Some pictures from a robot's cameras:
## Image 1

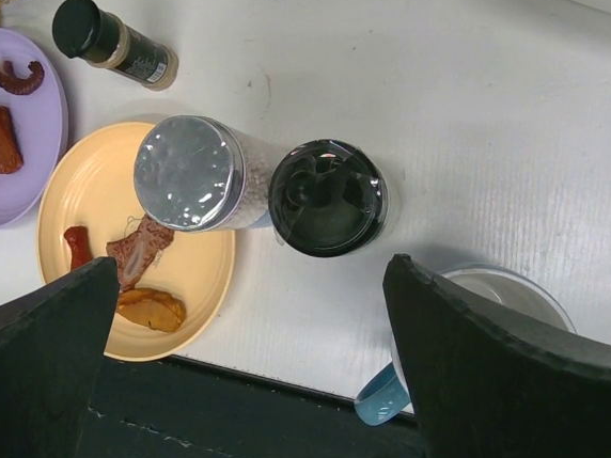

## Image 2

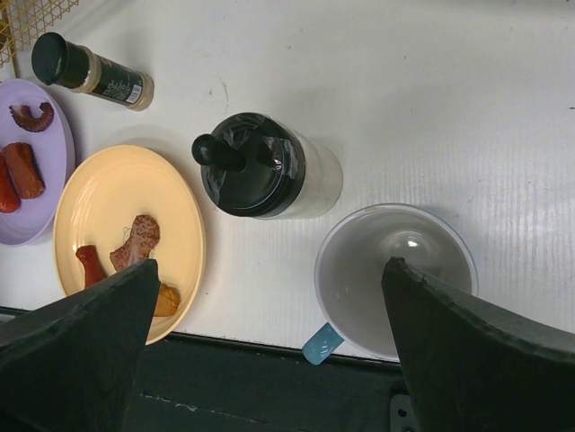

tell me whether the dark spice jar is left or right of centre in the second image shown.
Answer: left
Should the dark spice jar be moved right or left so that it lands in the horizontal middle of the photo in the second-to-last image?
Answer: right
